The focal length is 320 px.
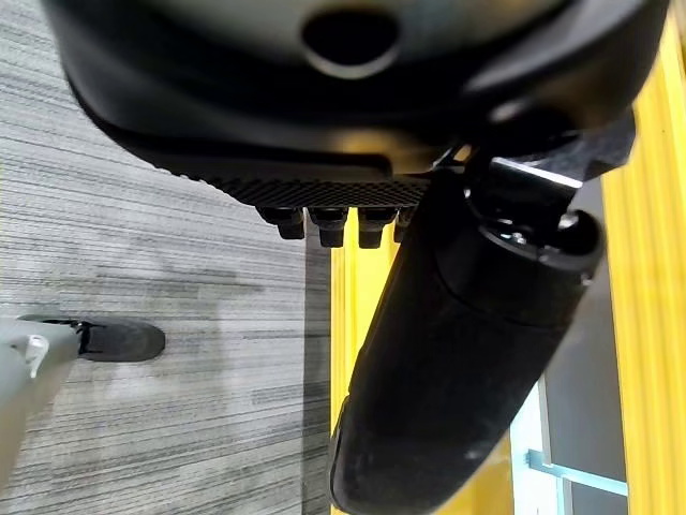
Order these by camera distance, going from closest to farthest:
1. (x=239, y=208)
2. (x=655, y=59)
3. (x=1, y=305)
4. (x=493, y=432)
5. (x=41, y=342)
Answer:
(x=655, y=59) < (x=493, y=432) < (x=41, y=342) < (x=1, y=305) < (x=239, y=208)

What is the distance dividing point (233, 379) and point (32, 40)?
62.0 centimetres

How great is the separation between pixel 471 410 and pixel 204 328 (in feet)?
1.87

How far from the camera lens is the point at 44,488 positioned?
42.9 centimetres

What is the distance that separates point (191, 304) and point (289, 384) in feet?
0.77

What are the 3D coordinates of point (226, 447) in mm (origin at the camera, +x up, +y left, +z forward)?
(-303, 224, 555)

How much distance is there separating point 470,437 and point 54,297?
605 millimetres

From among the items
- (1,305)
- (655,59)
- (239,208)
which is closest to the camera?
(655,59)

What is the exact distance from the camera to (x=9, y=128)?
46.0 cm

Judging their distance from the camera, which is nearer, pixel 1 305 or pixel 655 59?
pixel 655 59

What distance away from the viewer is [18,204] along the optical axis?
1.488ft

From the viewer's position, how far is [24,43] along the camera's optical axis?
0.48 metres

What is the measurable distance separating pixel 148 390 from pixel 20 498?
191 mm

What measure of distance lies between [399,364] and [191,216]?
23.43 inches

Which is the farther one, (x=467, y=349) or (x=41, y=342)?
(x=41, y=342)

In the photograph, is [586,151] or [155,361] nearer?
[586,151]

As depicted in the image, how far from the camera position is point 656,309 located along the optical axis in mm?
225

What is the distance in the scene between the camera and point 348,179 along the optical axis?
0.07 meters

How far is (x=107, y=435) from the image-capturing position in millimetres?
474

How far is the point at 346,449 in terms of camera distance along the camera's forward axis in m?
0.09

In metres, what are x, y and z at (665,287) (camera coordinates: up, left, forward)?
(-0.011, -0.212, 0.223)

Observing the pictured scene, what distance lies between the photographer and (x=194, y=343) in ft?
1.79

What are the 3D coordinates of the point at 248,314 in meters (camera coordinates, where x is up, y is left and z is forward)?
(-0.082, 0.202, 0.597)
